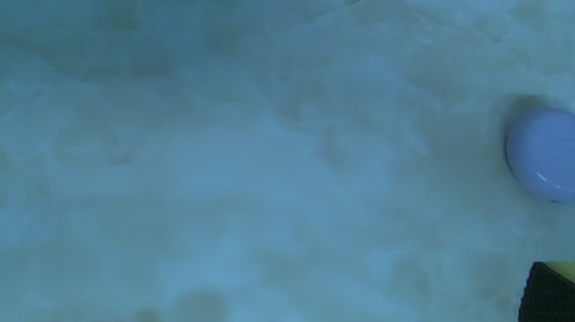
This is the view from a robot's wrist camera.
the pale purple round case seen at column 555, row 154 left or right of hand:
right
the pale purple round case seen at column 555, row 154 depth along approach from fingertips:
18 centimeters
